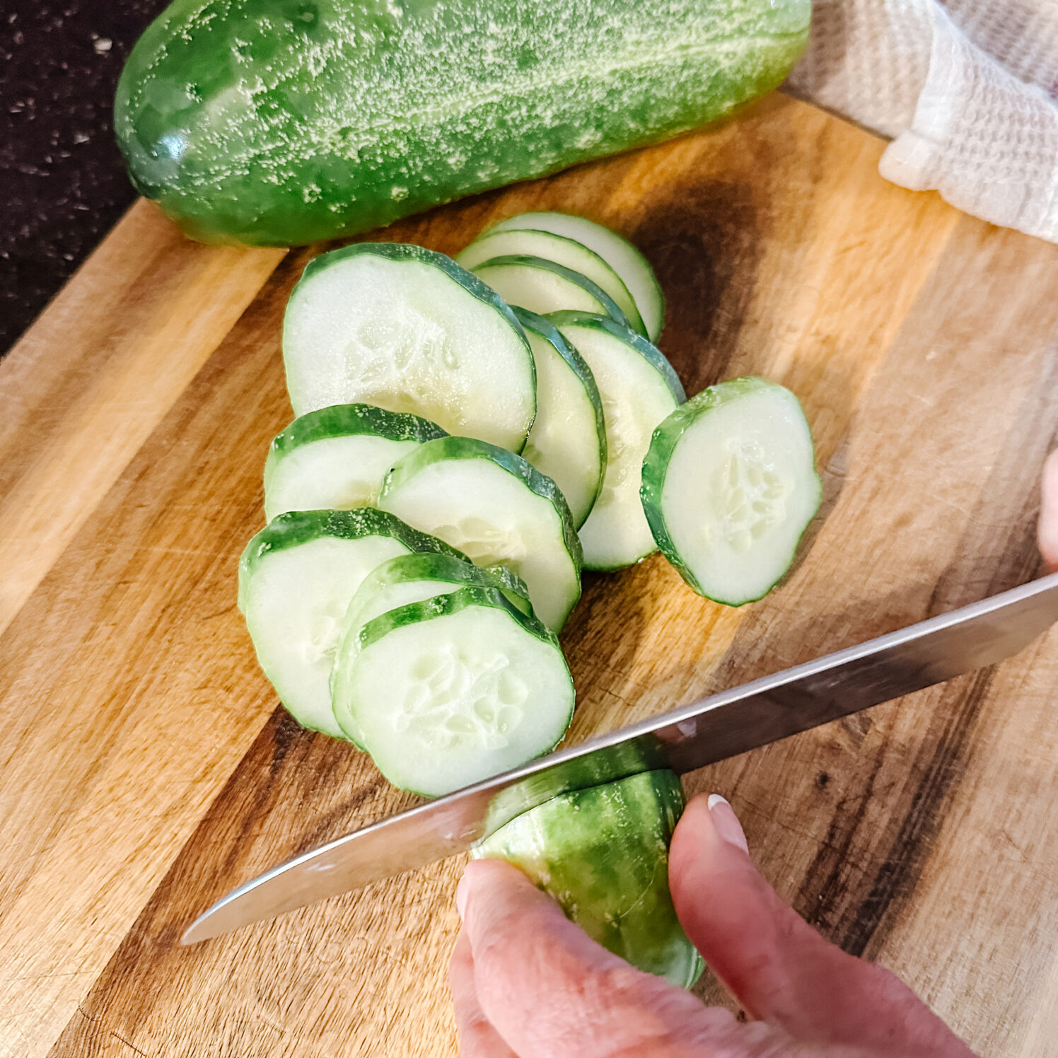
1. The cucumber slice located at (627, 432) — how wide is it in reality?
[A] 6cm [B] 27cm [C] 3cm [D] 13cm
A
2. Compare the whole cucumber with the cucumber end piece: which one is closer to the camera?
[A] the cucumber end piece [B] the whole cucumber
A
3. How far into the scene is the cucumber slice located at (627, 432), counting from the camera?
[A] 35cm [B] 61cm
A
